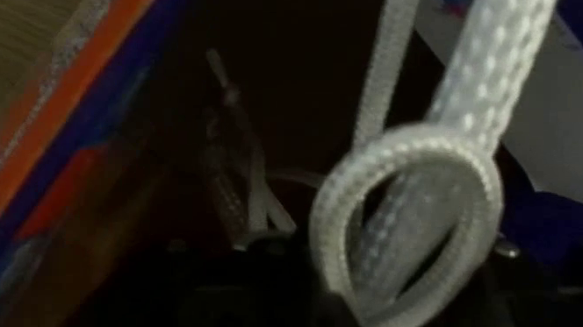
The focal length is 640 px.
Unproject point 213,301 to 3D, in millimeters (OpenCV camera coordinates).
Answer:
(-14, 25, 119)

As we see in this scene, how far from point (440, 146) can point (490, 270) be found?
0.032 meters

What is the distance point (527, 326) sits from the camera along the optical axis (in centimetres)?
10.4

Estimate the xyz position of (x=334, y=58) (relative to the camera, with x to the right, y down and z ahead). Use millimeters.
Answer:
(23, -59, 358)

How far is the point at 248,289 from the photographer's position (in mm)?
116

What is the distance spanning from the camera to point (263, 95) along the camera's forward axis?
0.359 m

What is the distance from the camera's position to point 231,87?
350 millimetres

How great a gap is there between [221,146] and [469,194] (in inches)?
9.73

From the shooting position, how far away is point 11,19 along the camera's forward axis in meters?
0.331

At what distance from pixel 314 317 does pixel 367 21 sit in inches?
10.81

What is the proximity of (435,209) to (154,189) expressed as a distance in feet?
0.848

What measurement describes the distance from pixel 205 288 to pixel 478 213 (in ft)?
0.180

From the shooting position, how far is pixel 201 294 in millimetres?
120

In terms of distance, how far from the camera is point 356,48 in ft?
1.173

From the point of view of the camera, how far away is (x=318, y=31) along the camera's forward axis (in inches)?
13.74

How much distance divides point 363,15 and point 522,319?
0.265 metres

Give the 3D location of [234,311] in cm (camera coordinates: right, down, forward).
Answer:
(-1.0, 2.7, 11.7)

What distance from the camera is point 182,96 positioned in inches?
13.70
